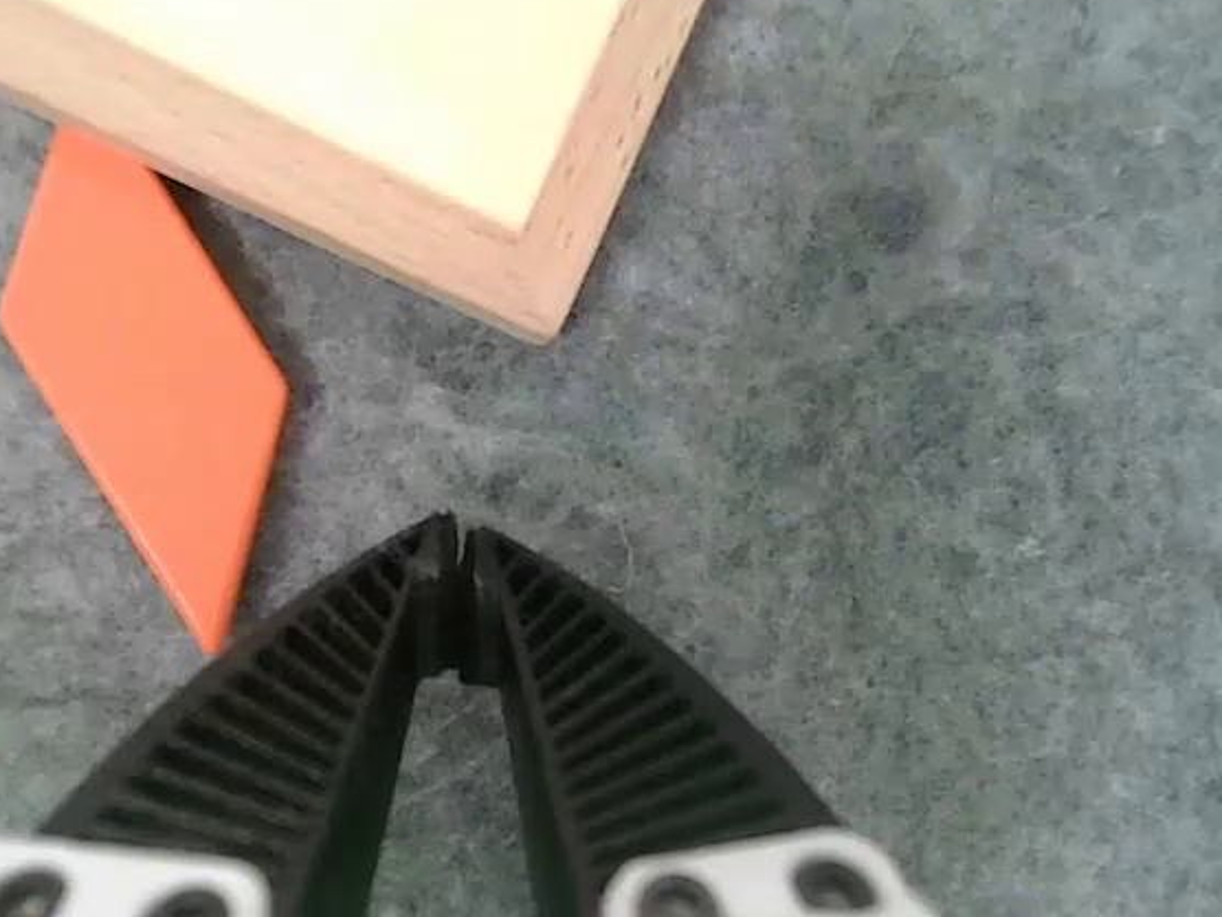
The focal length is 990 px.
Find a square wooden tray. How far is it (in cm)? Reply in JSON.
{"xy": [258, 159], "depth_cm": 13.3}
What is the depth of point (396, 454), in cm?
13.5
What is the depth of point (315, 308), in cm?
13.5
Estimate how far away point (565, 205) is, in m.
0.141
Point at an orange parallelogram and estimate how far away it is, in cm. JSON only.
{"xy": [146, 379], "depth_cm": 12.3}
